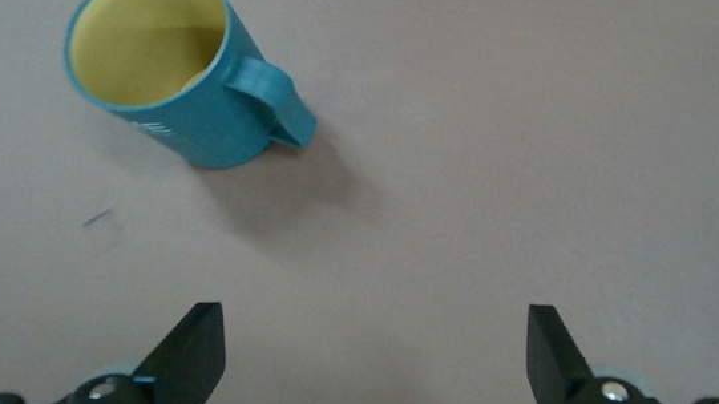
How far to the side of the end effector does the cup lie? Left by 0.134 m
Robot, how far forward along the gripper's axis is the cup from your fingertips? Approximately 0.143 m
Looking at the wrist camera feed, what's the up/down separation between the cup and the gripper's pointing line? Up by 0.102 m
